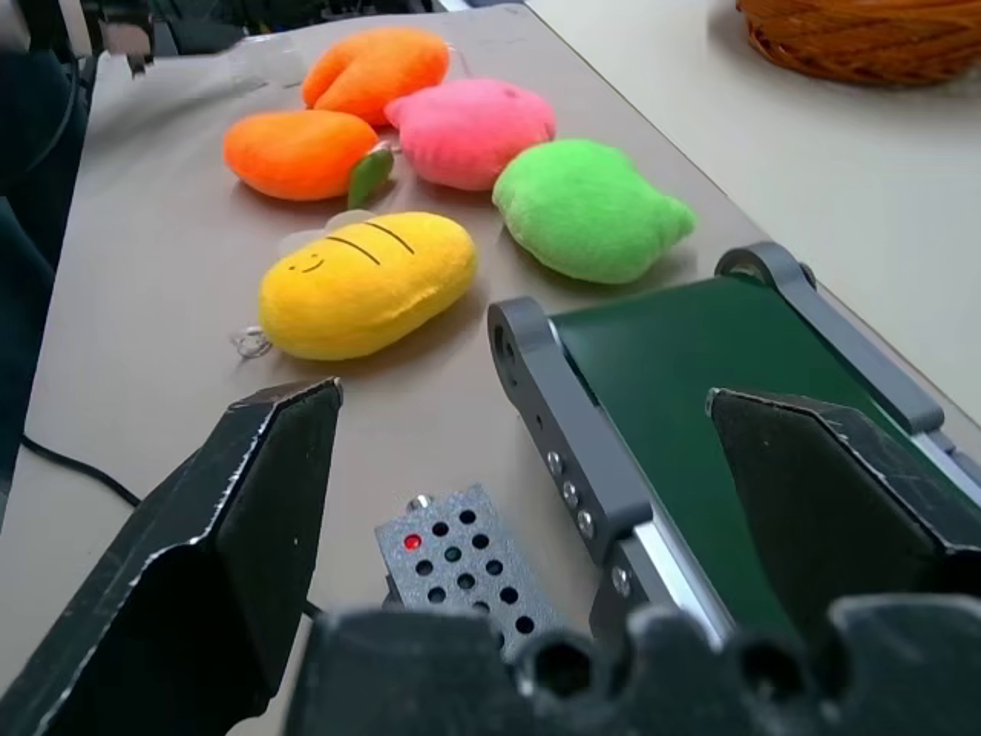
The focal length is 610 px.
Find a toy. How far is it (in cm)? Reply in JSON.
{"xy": [465, 129], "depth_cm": 34.1}
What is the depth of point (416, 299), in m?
0.267
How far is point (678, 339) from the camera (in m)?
0.219
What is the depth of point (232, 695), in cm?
6.4
